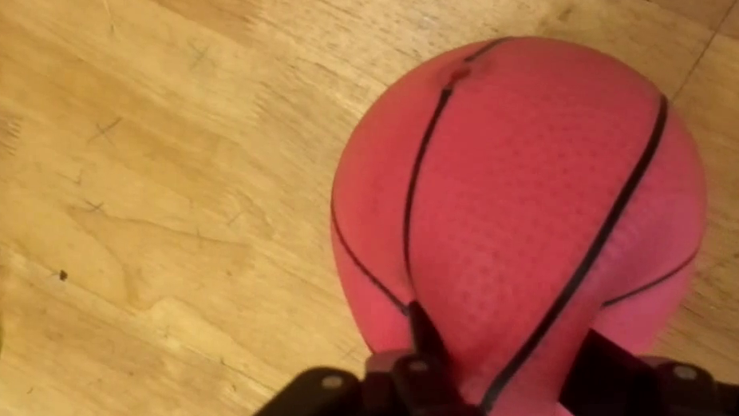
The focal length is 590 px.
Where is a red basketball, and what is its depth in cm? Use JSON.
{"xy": [520, 196], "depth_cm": 12.9}
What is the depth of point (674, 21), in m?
0.21
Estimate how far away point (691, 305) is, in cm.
23.7
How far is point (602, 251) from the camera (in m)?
0.13
